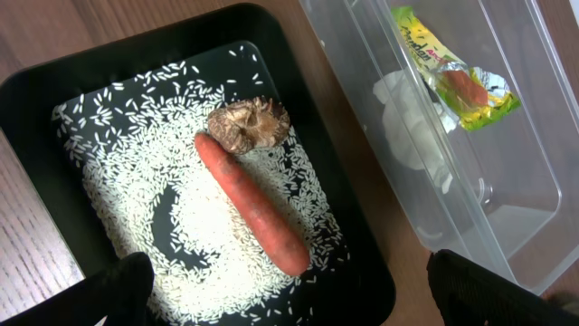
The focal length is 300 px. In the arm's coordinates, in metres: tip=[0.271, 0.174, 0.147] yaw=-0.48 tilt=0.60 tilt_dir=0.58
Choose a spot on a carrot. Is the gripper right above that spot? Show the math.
Carrot: at (282, 244)
Spot straight below the gripper: (230, 214)
Error right in the image ≈ 0.036 m
Error up in the image ≈ -0.021 m
Image right, in the arm's axes = (cos(yaw), sin(yaw)) = (cos(-0.48), sin(-0.48)) = (0.887, -0.462)
Image up, in the arm's axes = (-sin(yaw), cos(yaw)) = (0.462, 0.887)
Move = error right × image right + error up × image up = 0.036 × (0.887, -0.462) + (-0.021) × (0.462, 0.887) = (0.022, -0.035) m
Target = tip + move = (0.271, 0.174) + (0.022, -0.035) = (0.293, 0.139) m
Distance to move = √(0.022² + (-0.035)²) = 0.041 m
Lined up (within 0.02 m)? 0.041 ≥ 0.02, so no
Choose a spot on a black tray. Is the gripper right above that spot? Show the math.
Black tray: at (79, 73)
Spot straight below the gripper: (230, 214)
Error right in the image ≈ -0.106 m
Error up in the image ≈ 0.097 m
Image right, in the arm's axes = (cos(yaw), sin(yaw)) = (cos(-0.48), sin(-0.48)) = (0.887, -0.462)
Image up, in the arm's axes = (-sin(yaw), cos(yaw)) = (0.462, 0.887)
Move = error right × image right + error up × image up = -0.106 × (0.887, -0.462) + 0.097 × (0.462, 0.887) = (-0.049, 0.135) m
Target = tip + move = (0.271, 0.174) + (-0.049, 0.135) = (0.222, 0.309) m
Distance to move = √((-0.049)² + 0.135²) = 0.144 m
Lined up (within 0.02 m)? 0.144 ≥ 0.02, so no
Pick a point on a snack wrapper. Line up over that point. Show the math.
Snack wrapper: at (471, 89)
Spot straight below the gripper: (230, 214)
Error right in the image ≈ 0.176 m
Error up in the image ≈ 0.102 m
Image right, in the arm's axes = (cos(yaw), sin(yaw)) = (cos(-0.48), sin(-0.48)) = (0.887, -0.462)
Image up, in the arm's axes = (-sin(yaw), cos(yaw)) = (0.462, 0.887)
Move = error right × image right + error up × image up = 0.176 × (0.887, -0.462) + 0.102 × (0.462, 0.887) = (0.203, 0.009) m
Target = tip + move = (0.271, 0.174) + (0.203, 0.009) = (0.474, 0.183) m
Distance to move = √(0.203² + 0.009²) = 0.203 m
Lined up already (within 0.02 m)? 0.203 ≥ 0.02, so no
